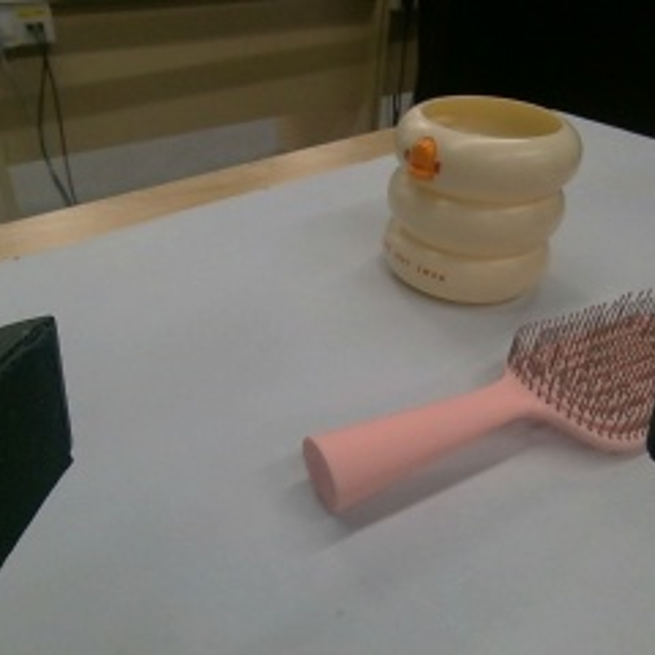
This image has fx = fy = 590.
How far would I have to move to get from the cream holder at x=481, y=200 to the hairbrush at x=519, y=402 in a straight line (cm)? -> Just about 11.5 centimetres.
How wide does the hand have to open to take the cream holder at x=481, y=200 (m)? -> Around 0.097 metres, I'd say.
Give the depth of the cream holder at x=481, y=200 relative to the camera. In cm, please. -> 31.4 centimetres or so.
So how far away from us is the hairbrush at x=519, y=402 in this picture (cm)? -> I'd say 25.8 centimetres.
